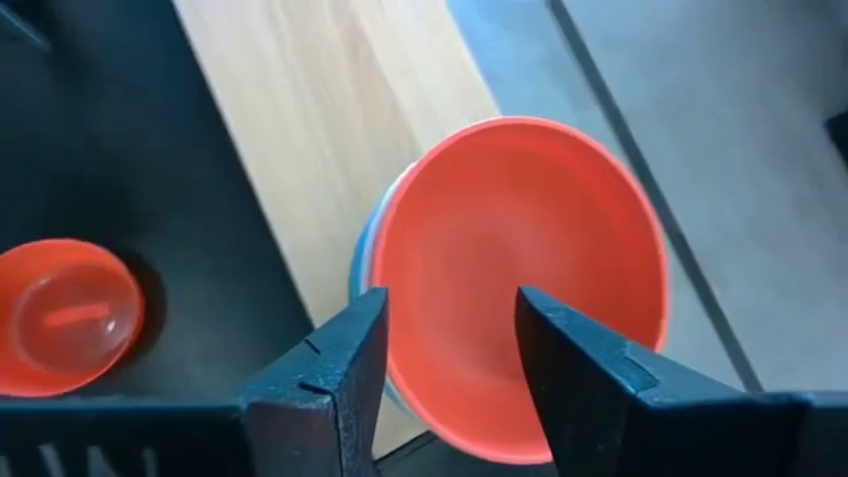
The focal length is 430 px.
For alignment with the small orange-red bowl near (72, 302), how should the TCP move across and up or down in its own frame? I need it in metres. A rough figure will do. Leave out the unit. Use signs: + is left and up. (0.32, -0.13)
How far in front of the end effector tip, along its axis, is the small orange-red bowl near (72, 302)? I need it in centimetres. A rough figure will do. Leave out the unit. 23
